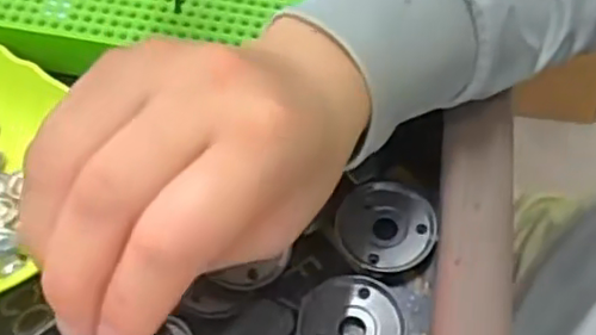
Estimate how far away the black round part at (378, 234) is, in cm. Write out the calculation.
Edges: (333, 228), (437, 228)
Actual size ≈ 4.5 cm
Apparent size = 437 - 333 = 104 px
Focal length ≈ 740 px
Depth = focal length × actual size / apparent size = 740 × 4.5 / 104 = 32.0 cm
